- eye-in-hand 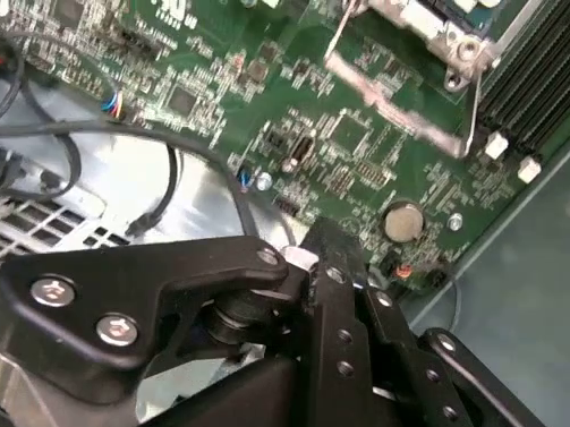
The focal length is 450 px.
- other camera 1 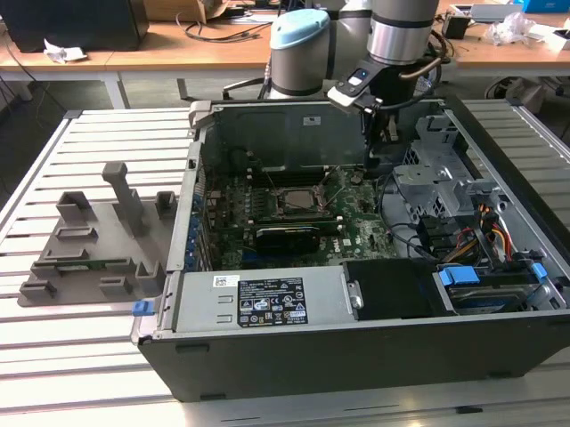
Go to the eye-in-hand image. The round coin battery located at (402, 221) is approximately 22 mm in width.
